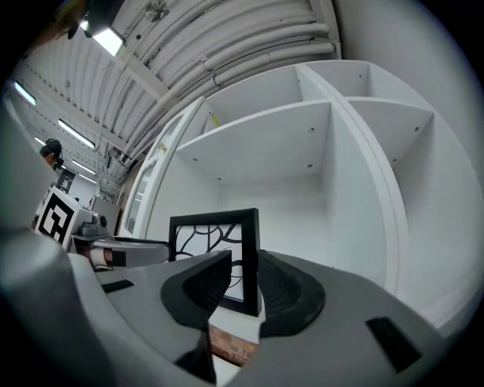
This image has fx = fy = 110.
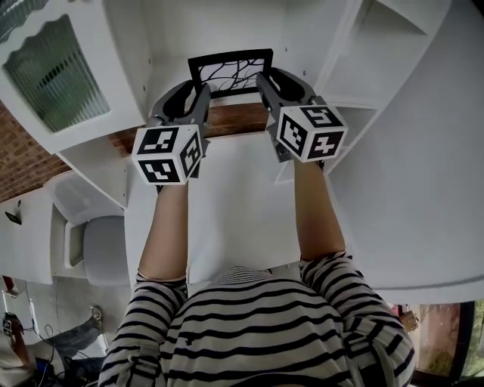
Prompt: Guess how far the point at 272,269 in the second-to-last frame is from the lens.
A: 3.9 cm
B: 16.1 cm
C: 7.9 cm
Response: C: 7.9 cm

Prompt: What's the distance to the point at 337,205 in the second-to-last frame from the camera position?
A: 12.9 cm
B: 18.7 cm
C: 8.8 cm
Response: B: 18.7 cm

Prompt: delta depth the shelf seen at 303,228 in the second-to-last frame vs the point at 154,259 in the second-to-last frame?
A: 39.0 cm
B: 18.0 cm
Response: B: 18.0 cm

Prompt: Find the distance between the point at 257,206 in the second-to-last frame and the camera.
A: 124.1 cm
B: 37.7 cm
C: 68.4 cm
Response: B: 37.7 cm

